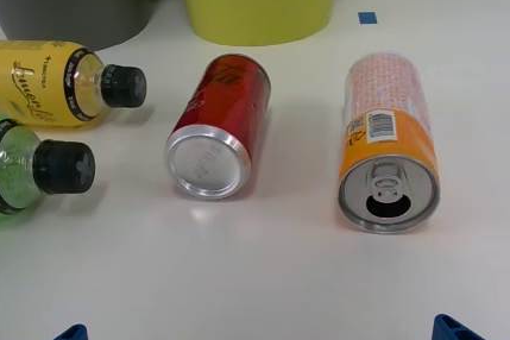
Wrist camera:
Jaw opening for the red can? Use a full sentence.
Answer: The real width of the red can is roughly 4.9 centimetres.
which is nearer, the red can or the yellow-labelled bottle at pixel <24, 82>
Use a full sentence.
Answer: Checking the red can against the yellow-labelled bottle at pixel <24, 82>, the one with less depth is the red can.
